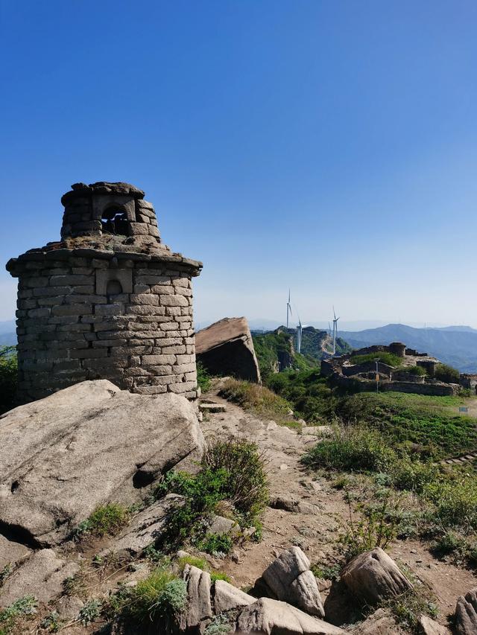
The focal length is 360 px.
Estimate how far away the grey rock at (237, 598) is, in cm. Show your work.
Opposite edges: (213, 598), (256, 599)
Real size ~ 34.1 cm
Size in pixels = sqrt((256 - 213)**2 + (599 - 598)**2) = 43 px
Distance = focal length * real size / size in pixels = 360 * 34.1 / 43 = 285.5 cm
